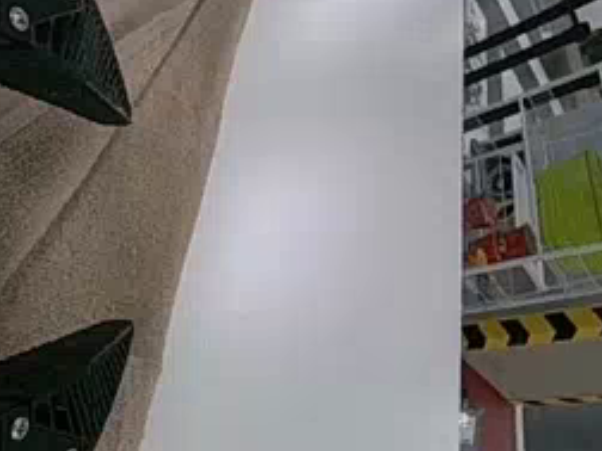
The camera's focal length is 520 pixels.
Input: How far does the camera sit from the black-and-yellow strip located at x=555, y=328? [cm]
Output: Approx. 208.1 cm
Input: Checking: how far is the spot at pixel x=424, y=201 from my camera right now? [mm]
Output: Approx. 554 mm
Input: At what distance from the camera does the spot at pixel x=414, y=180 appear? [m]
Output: Approx. 0.550 m
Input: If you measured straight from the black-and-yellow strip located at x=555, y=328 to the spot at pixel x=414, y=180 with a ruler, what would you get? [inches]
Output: Approx. 72.8 in
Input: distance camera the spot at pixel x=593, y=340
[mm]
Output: Approx. 2076 mm
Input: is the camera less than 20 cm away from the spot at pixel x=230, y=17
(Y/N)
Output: N
